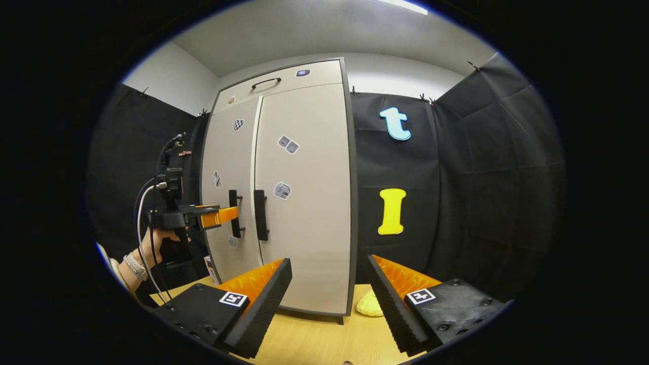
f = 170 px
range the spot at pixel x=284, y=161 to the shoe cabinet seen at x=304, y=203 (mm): 127
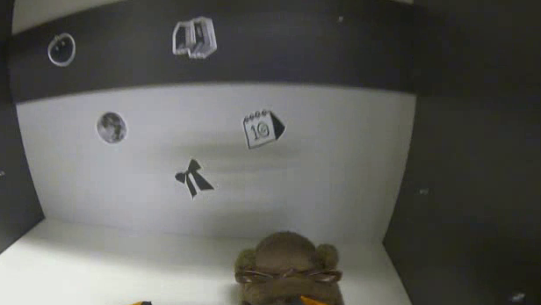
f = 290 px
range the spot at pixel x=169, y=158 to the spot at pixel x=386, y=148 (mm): 246
